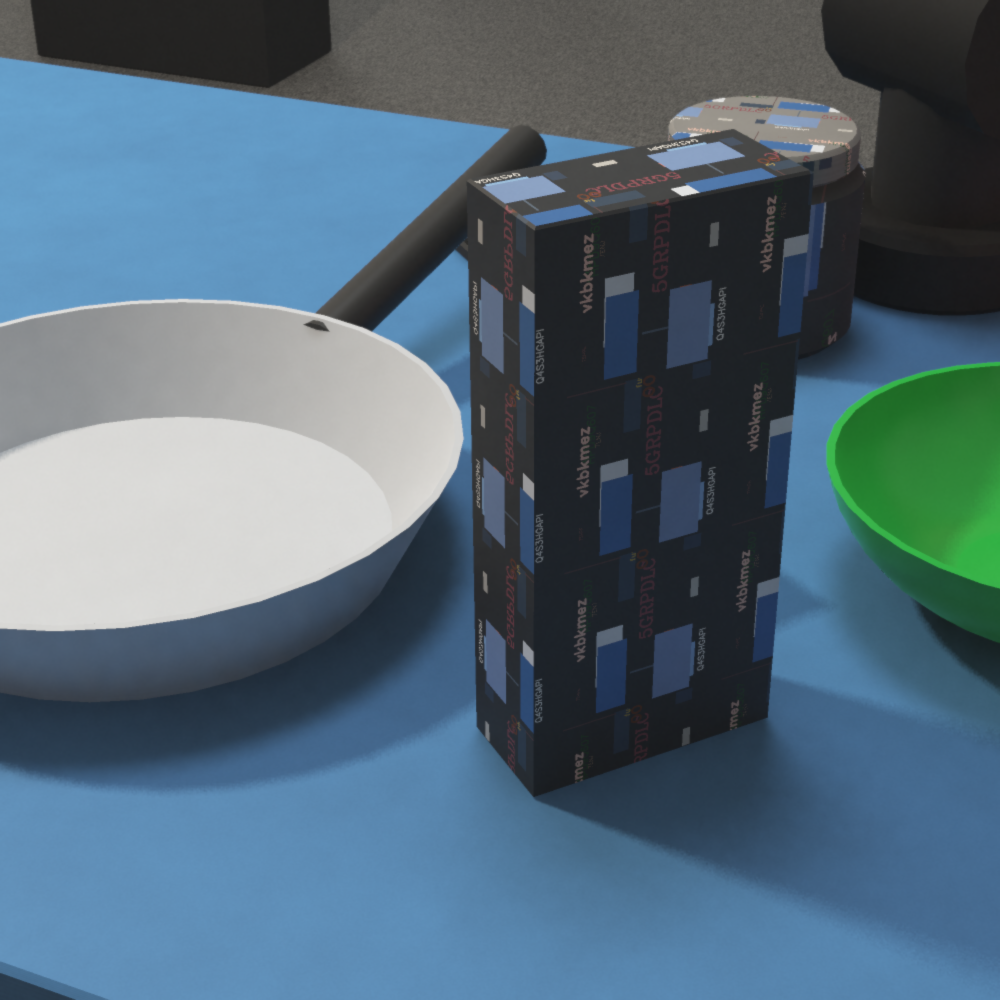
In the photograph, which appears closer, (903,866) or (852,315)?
(903,866)

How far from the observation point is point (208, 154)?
103.4 cm

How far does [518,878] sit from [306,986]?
7.0 cm

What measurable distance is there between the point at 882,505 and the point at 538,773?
7.45 inches

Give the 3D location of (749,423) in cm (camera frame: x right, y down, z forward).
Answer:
(7.1, -2.2, 52.1)

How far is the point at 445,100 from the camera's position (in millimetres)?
3208

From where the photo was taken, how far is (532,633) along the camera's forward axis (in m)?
0.52

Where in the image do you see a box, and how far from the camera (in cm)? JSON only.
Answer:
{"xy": [630, 446], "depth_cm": 50.5}

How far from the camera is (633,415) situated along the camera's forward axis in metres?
0.50

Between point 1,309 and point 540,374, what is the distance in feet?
1.49

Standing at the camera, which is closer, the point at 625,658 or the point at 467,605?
the point at 625,658

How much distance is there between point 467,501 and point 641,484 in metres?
0.20

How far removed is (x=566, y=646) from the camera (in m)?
0.53

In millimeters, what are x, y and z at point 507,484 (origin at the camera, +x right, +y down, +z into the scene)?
(2, -4, 512)

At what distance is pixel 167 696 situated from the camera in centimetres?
59.7

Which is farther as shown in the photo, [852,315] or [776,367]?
[852,315]

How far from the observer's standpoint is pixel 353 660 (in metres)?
0.61

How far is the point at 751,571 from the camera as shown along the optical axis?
55.0 centimetres
